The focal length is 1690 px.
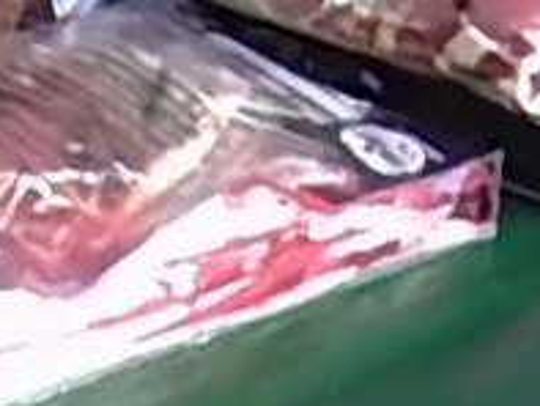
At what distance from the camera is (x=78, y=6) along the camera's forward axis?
114.3 cm

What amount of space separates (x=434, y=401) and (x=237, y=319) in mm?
112

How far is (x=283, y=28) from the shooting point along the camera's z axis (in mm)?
1073

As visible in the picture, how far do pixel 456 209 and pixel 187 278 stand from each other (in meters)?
0.194

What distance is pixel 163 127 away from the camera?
935mm

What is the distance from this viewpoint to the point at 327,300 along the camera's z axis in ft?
2.982

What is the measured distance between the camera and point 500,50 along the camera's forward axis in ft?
3.125

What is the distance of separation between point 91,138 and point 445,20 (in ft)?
0.750

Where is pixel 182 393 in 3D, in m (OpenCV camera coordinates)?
(-0.044, 0.096, 0.847)

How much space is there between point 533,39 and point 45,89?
28.0cm

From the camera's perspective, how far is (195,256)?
0.864m

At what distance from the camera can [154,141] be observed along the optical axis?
0.925 metres

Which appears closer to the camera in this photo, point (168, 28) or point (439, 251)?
point (439, 251)

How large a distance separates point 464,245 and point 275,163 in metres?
0.125

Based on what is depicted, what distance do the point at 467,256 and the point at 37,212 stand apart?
10.58 inches

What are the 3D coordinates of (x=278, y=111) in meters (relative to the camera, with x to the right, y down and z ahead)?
(0.005, -0.052, 0.971)

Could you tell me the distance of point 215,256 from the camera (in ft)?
2.854

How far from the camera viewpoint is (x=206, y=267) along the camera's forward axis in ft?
2.845

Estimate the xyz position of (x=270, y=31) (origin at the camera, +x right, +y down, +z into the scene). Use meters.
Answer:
(0.000, -0.108, 1.077)
